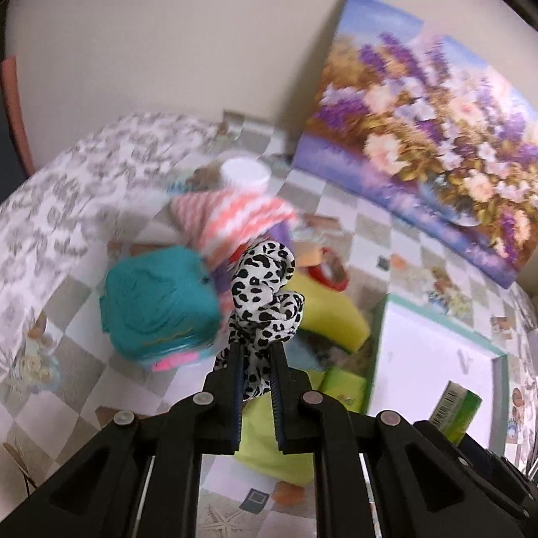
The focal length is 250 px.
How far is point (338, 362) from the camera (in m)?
0.26
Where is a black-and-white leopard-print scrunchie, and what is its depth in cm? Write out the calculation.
Pixel: (264, 289)
Opposite edges: (247, 401), (276, 242)
Size in pixels = √((276 − 247)² + (401 − 242)²) = 162 px
Actual size ≈ 8.5 cm
Distance from the camera = focal length × actual size / size in pixels = 250 × 8.5 / 162 = 13.1 cm
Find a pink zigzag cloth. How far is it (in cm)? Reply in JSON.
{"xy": [234, 215], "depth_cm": 21.6}
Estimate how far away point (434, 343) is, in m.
0.28
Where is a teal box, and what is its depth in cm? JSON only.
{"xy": [158, 306], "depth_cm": 16.4}
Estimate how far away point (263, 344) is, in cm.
12.1
